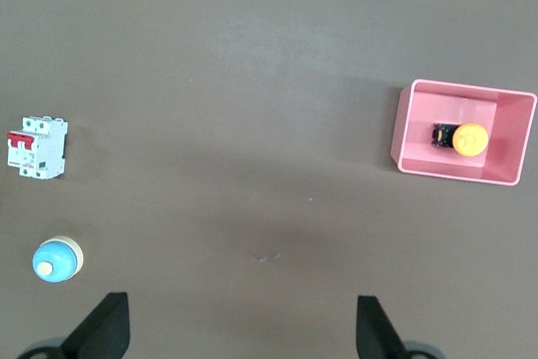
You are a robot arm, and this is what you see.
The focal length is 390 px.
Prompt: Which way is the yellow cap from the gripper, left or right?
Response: Right

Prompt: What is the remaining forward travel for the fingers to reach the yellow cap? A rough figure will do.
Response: ~280 mm

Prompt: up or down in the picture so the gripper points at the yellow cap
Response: Up

